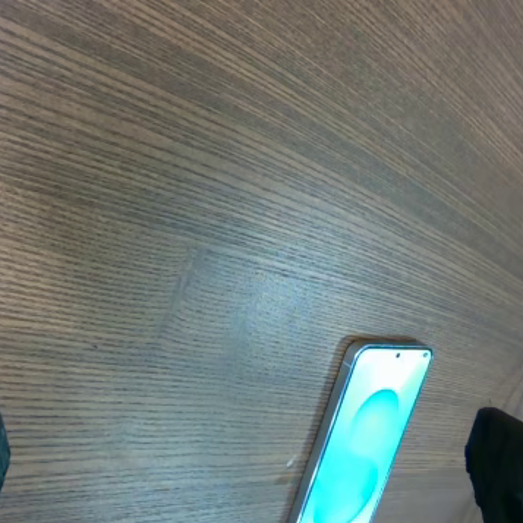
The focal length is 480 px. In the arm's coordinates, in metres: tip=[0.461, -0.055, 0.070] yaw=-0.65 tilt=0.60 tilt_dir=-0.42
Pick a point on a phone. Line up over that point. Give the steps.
Phone: pixel (384, 366)
Where the gripper would land: (103, 298)
Gap right in the image ~ 0.143 m
Gap up in the image ~ -0.069 m
Image right, in the arm's axes = (cos(yaw), sin(yaw)) = (cos(-0.65), sin(-0.65)) = (0.796, -0.605)
Image up, in the arm's axes = (-sin(yaw), cos(yaw)) = (0.605, 0.796)
Move = gap right * image right + gap up * image up = 0.143 * (0.796, -0.605) + (-0.069) * (0.605, 0.796) = (0.072, -0.141) m
Goal = tip + move = (0.461, -0.055) + (0.072, -0.141) = (0.533, -0.196) m
Distance to move = sqrt(0.072**2 + (-0.141)**2) = 0.158 m
Lined up already (within 0.02 m)? 0.158 >= 0.02, so no
